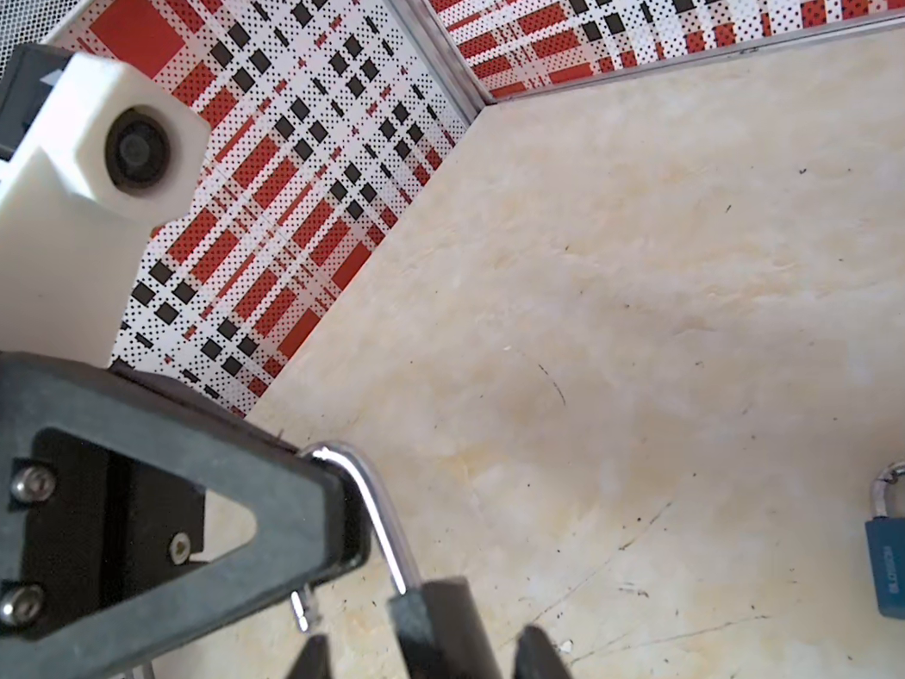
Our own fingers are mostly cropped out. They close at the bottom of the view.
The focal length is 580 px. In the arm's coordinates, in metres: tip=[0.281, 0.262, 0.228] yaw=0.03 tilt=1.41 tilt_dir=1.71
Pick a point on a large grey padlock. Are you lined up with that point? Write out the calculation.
Large grey padlock: at (448, 658)
Going straight down, the gripper lands at: (410, 671)
Error right in the picture ≈ 0.010 m
Error up in the picture ≈ -0.003 m
Picture right, in the arm's axes = (cos(yaw), sin(yaw)) = (cos(0.03), sin(0.03)) = (1.000, 0.030)
Picture up, in the arm's axes = (-sin(yaw), cos(yaw)) = (-0.030, 1.000)
Move = error right × picture right + error up × picture up = 0.010 × (1.000, 0.030) + (-0.003) × (-0.030, 1.000) = (0.010, -0.003) m
Goal = tip + move = (0.281, 0.262) + (0.010, -0.003) = (0.291, 0.259) m
Distance to move = √(0.010² + (-0.003)²) = 0.010 m
Lined up (within 0.02 m)? 0.010 < 0.02, so yes
